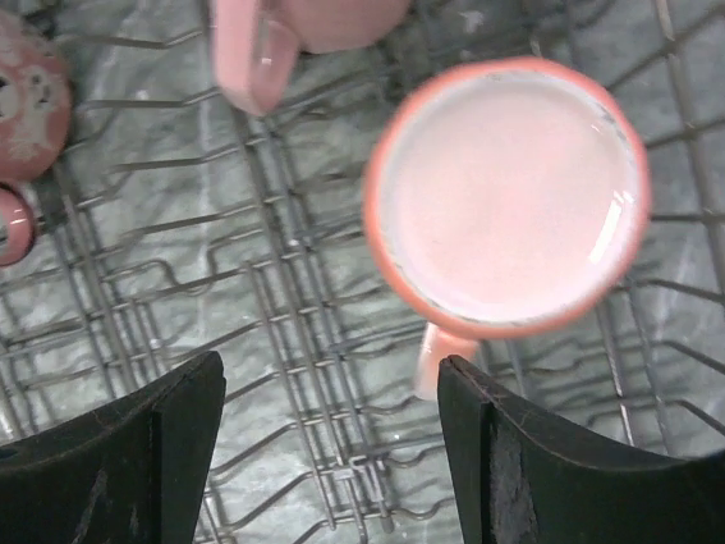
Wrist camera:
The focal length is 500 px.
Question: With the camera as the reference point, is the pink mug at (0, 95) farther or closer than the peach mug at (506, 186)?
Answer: Farther.

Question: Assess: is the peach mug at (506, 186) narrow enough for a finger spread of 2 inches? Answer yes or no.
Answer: No.

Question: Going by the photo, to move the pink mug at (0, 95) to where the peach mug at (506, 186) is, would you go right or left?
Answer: Right.

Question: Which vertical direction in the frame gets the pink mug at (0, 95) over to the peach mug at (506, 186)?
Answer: Down.

